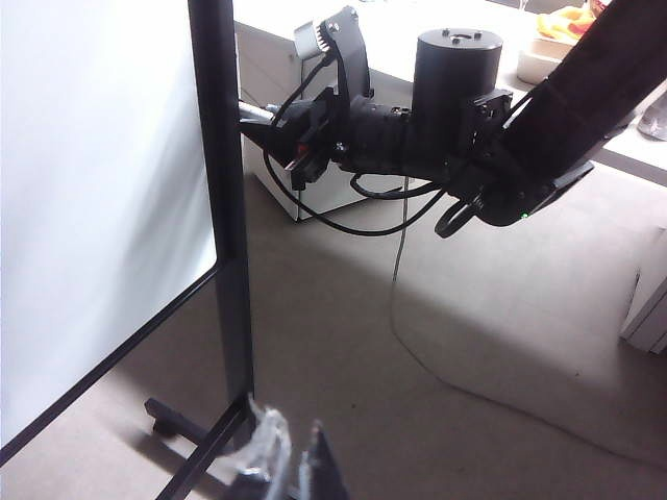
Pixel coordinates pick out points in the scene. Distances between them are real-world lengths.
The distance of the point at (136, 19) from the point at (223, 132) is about 5.1 in.
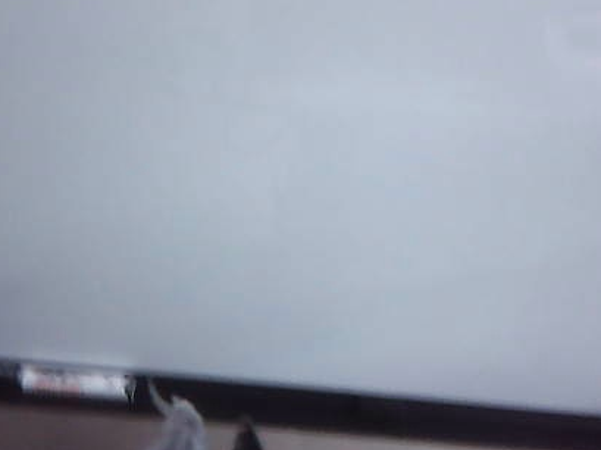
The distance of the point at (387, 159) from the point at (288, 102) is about 2.7 in.
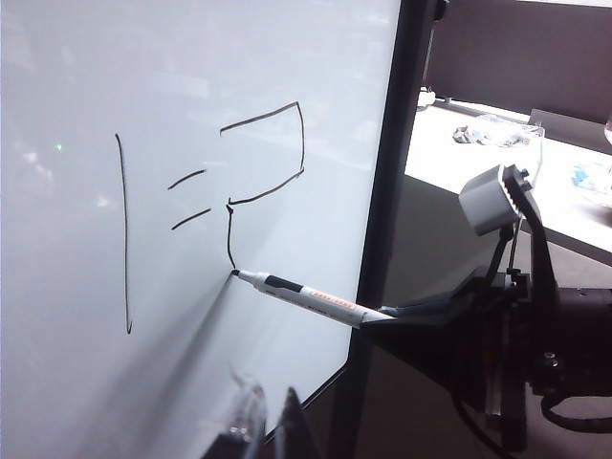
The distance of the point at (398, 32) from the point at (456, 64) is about 45.5 in.
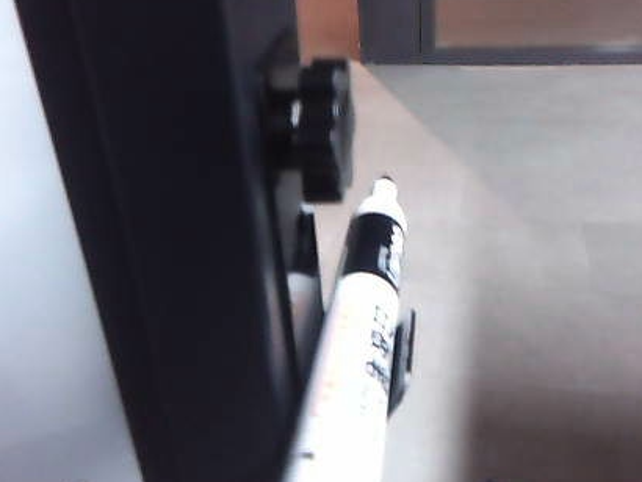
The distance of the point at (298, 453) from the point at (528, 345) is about 54.0 in.
